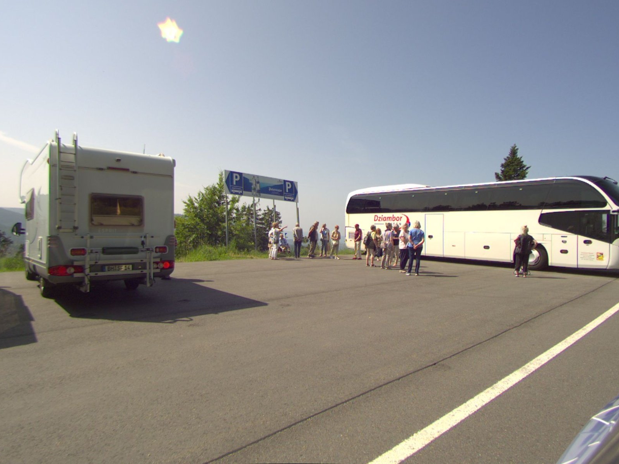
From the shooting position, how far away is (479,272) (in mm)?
13171

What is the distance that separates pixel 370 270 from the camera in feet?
44.4

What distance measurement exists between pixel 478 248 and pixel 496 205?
187 cm

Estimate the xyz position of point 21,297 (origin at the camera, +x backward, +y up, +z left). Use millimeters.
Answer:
(-7641, -1292, 5891)

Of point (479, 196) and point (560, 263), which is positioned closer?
point (560, 263)

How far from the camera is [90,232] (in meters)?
6.79

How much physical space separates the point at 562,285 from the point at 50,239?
38.8ft

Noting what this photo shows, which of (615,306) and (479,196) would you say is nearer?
(615,306)

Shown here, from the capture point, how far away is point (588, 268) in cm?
1507

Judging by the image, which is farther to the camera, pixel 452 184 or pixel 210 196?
pixel 210 196

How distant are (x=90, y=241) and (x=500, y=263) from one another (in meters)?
15.7

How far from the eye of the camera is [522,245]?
1274cm

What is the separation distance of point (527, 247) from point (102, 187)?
12306mm

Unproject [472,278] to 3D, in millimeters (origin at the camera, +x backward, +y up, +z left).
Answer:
(-11776, -1348, -4916)

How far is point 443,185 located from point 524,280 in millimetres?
7109

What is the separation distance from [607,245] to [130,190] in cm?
1447

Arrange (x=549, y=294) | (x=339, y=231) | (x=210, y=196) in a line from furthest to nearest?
1. (x=210, y=196)
2. (x=339, y=231)
3. (x=549, y=294)

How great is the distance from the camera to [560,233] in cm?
1402

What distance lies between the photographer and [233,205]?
23.3 meters

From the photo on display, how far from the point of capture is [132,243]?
23.7ft

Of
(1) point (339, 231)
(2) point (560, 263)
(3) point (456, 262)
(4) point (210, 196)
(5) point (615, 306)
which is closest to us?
(5) point (615, 306)

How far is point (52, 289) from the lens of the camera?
833 centimetres

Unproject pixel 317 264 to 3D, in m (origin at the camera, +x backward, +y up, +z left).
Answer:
(-15.28, -1.23, -0.31)
